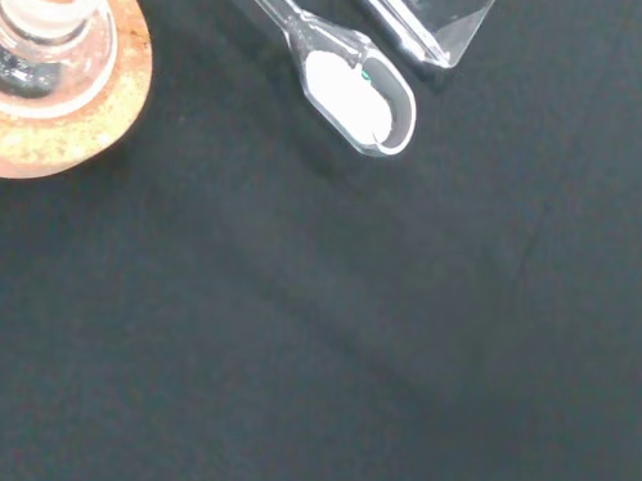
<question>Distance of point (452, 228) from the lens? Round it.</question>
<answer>About 38 centimetres from the camera.</answer>
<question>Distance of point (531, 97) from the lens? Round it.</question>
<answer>About 42 centimetres from the camera.</answer>
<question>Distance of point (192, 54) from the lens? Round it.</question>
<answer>About 31 centimetres from the camera.</answer>
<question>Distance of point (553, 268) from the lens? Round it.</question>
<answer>About 41 centimetres from the camera.</answer>
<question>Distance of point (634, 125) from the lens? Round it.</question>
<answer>About 46 centimetres from the camera.</answer>
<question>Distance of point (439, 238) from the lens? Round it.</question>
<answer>About 37 centimetres from the camera.</answer>
